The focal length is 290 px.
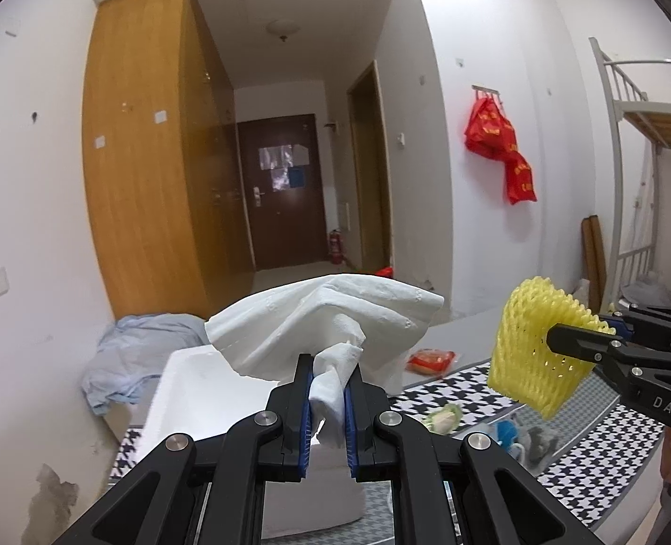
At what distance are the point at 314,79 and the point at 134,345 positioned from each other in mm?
3757

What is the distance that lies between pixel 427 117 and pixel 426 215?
23.07 inches

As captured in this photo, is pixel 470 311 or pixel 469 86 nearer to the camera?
pixel 469 86

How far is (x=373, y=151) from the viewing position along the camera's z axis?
8.692 feet

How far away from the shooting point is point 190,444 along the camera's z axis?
6.2 cm

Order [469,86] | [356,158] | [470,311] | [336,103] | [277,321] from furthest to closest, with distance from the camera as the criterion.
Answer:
[336,103], [356,158], [470,311], [469,86], [277,321]

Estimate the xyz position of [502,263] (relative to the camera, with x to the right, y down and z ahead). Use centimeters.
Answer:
(98.4, -6.6, 151.5)

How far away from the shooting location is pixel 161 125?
1048 millimetres

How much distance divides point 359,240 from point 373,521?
288.2 cm

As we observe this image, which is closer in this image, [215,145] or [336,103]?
[215,145]

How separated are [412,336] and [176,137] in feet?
4.555

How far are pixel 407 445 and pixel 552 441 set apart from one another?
0.321 meters

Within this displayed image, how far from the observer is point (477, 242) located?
1.439m

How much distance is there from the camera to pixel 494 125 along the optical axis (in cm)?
115.9

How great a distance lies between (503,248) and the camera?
4.891 ft

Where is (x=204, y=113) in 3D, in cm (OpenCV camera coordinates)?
(-85.1, -106.4, 156.6)

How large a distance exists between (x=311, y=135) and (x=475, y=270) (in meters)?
2.939

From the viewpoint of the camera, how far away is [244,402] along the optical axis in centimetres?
31.5

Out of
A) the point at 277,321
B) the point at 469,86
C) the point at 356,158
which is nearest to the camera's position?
the point at 277,321

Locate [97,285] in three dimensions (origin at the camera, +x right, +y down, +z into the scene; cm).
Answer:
(-120.3, 4.9, 110.5)

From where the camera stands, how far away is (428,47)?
1149 millimetres

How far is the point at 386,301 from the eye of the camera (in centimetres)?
12.8
